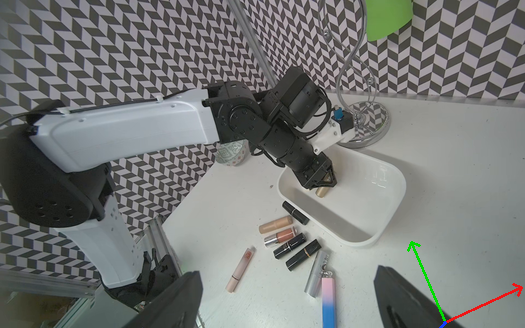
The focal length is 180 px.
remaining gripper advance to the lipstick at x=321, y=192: 29.6cm.
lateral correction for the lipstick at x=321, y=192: Right.
